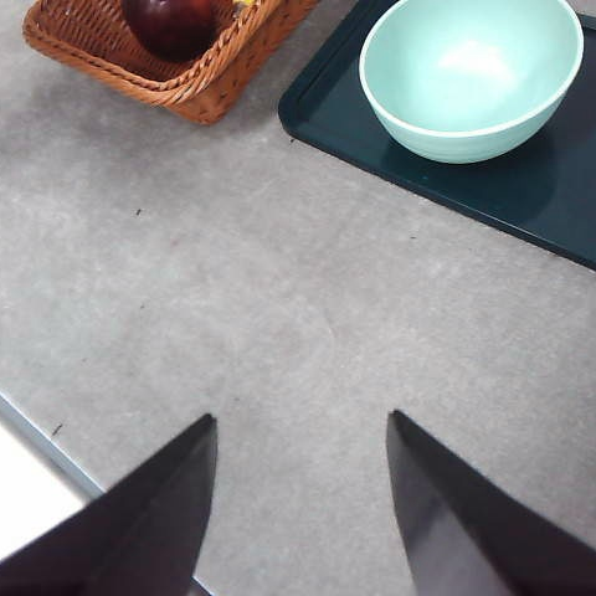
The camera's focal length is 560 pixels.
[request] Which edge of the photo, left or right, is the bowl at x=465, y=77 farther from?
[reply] Left.
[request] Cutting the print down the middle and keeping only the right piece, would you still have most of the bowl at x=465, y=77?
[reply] Yes.
